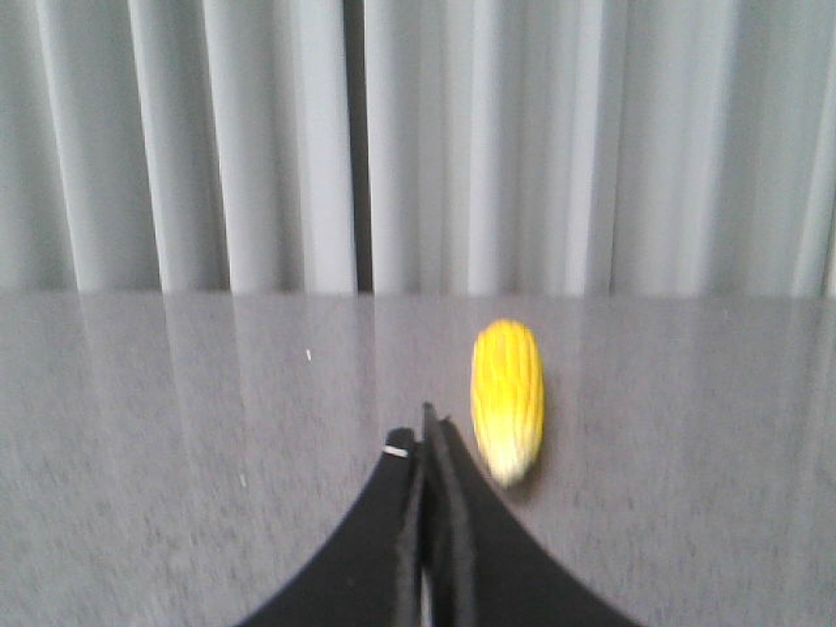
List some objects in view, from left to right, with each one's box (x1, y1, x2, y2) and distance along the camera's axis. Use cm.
- gray curtain: [0, 0, 836, 297], 72.7 cm
- yellow corn cob: [472, 319, 543, 487], 41.7 cm

